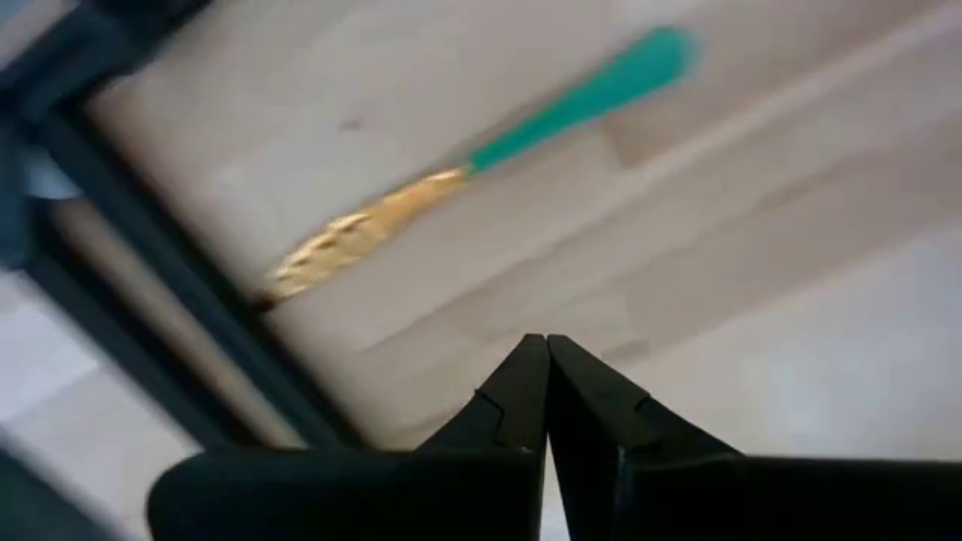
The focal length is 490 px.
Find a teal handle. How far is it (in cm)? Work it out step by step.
Position in the image: (650, 66)
Edges: (507, 160), (691, 37)
Apparent size = sqrt((691 - 507)**2 + (160 - 37)**2) = 221 px
True size ~ 8.8 cm
Depth = focal length * true size / apparent size = 490 * 8.8 / 221 = 19.5 cm
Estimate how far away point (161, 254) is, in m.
0.224
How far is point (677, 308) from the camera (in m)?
0.243
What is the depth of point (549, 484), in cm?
28.9
